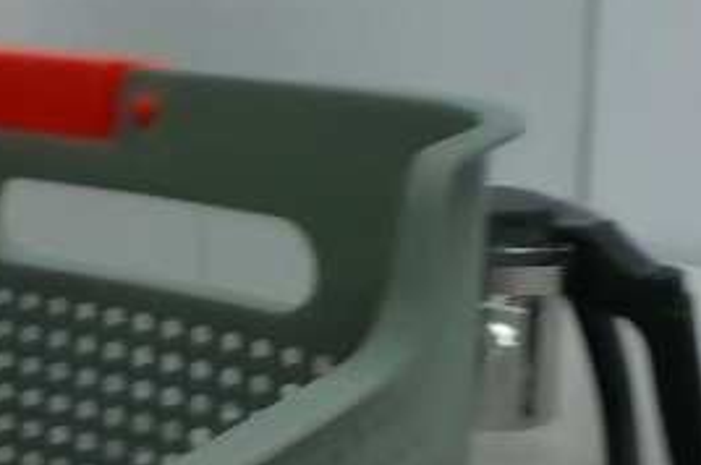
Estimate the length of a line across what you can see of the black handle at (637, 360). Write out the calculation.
True span ~ 3.7 cm
Endpoints: (594, 370), (696, 347)
Span in the image = sqrt((696 - 594)**2 + (370 - 347)**2) = 105 px
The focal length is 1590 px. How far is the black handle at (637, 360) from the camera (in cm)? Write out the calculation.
Distance from the camera = focal length * true span / span in the image = 1590 * 3.7 / 105 = 56.0 cm
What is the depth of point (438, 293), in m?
0.327
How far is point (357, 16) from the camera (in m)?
0.757
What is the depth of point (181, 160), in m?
0.431
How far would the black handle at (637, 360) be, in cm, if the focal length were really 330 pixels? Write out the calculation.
Distance from the camera = focal length * true span / span in the image = 330 * 3.7 / 105 = 11.6 cm
